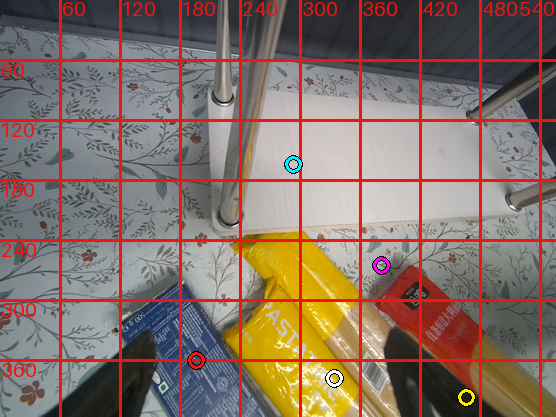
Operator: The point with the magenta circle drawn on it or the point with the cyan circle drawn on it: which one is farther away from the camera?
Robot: It's the point with the magenta circle drawn on it.
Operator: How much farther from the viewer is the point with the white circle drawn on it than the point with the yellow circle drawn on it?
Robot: 8.0 inches.
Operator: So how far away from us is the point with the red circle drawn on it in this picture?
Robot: 9.3 inches.
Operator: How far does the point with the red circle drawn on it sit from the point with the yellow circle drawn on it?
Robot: Roughly 9.5 inches.
